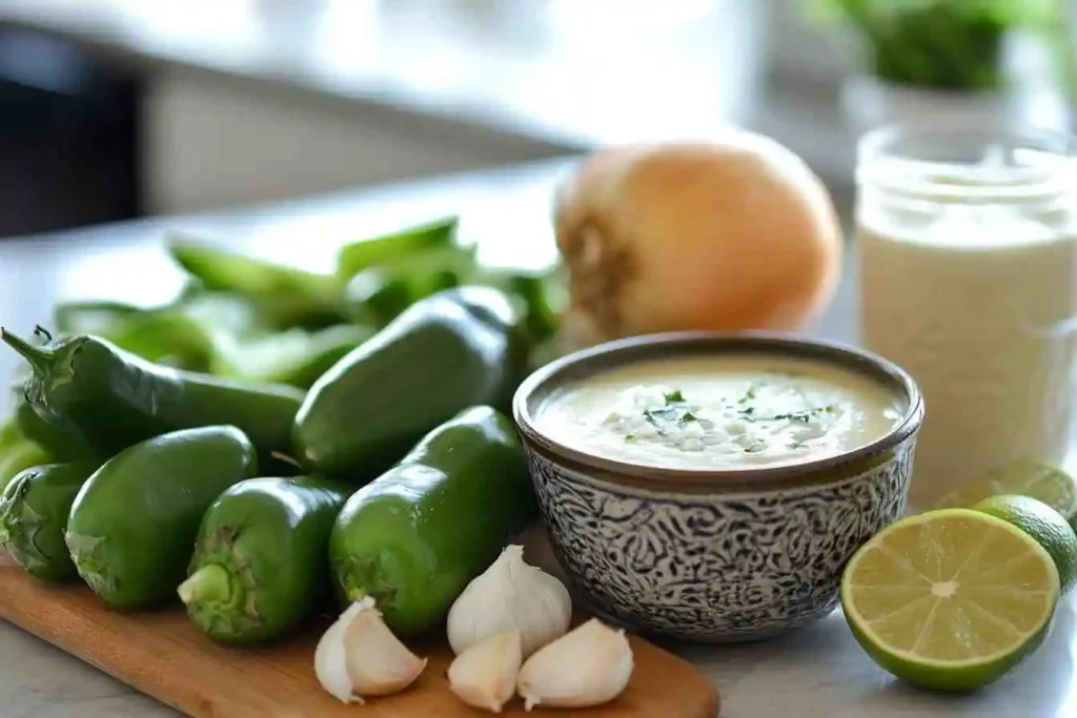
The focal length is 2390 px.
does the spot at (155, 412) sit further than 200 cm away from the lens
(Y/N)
N
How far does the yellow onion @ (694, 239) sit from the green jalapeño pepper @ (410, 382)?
12.6 cm
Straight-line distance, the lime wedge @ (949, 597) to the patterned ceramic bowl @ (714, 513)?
6.3 cm
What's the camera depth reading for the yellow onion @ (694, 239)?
77.7 cm
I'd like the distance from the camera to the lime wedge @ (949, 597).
60.8 cm
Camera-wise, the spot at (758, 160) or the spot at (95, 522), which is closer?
The spot at (95, 522)
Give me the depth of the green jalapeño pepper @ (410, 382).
70.0 cm
